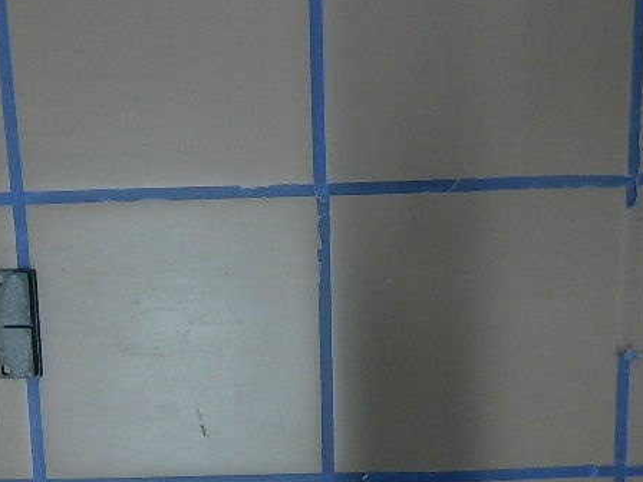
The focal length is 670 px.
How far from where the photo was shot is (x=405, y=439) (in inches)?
21.30

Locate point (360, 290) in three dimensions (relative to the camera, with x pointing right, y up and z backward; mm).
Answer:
(31, -40, -530)

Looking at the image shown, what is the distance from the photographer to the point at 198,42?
509mm

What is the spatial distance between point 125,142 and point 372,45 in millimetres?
202

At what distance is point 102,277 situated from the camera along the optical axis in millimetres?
521

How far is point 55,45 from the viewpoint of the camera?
506 mm

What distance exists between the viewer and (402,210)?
20.69 inches

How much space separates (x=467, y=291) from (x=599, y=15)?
0.23 metres

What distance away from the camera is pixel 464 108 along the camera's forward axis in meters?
0.52

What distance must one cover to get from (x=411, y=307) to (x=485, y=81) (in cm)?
18.3

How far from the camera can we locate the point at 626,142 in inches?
20.74

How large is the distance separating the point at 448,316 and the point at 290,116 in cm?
20.0

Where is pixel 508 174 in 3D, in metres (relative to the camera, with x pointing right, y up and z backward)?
(0.145, 0.051, -0.526)

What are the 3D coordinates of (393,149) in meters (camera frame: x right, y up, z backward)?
(0.056, 0.070, -0.521)

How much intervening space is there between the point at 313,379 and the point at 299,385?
0.041 ft

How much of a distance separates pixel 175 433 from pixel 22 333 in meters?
0.15

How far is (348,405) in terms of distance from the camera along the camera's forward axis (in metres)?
0.54

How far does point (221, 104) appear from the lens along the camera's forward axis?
514 millimetres
